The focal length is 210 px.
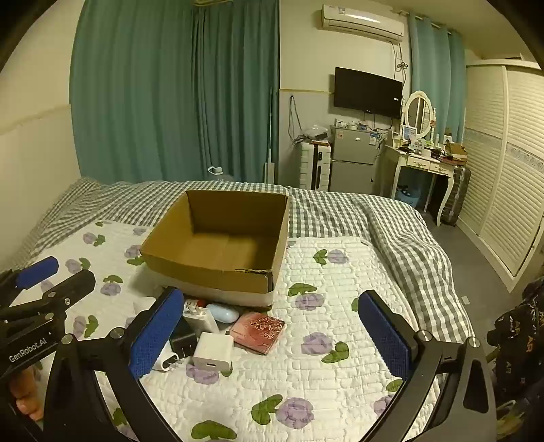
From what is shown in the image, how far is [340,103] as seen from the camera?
5.758 feet

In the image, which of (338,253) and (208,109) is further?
(208,109)

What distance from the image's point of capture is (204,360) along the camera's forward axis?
0.222 metres

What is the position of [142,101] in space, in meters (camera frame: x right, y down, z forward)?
(-0.993, -0.970, 1.152)

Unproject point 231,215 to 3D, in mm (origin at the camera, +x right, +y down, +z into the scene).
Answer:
(-89, -28, 444)

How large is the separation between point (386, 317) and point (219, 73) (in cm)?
254.4

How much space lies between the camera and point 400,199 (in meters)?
1.767

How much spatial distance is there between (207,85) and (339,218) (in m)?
2.273

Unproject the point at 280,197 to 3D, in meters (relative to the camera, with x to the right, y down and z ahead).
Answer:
(0.016, -0.060, 0.400)

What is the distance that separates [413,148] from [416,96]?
0.642 meters

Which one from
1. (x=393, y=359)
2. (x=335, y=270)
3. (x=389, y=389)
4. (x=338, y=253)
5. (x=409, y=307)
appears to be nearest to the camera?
(x=393, y=359)

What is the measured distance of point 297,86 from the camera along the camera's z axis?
179.7 cm

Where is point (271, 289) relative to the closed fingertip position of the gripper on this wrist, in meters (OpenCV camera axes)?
(-0.003, 0.051, 0.162)

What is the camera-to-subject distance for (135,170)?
50.73 inches

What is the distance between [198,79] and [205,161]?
3.322 ft

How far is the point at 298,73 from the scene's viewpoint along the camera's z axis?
5.624 feet

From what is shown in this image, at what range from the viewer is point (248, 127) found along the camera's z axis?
6.941 ft

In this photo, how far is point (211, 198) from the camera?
423 mm

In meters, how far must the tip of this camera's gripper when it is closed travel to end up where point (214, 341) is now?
0.187

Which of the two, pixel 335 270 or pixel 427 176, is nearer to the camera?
pixel 335 270

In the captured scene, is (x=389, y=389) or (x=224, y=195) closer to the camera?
(x=389, y=389)

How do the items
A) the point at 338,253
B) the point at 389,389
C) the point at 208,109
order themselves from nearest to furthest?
the point at 389,389 < the point at 338,253 < the point at 208,109

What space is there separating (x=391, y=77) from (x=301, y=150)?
1.363m

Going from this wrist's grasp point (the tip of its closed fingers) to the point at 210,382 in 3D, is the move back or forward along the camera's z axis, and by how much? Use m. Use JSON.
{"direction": "forward", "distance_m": 0.077}

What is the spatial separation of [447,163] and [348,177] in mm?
1083

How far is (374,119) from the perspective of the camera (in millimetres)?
1787

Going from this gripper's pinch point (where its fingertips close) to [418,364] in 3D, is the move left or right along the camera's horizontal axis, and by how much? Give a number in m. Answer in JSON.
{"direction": "right", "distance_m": 0.048}
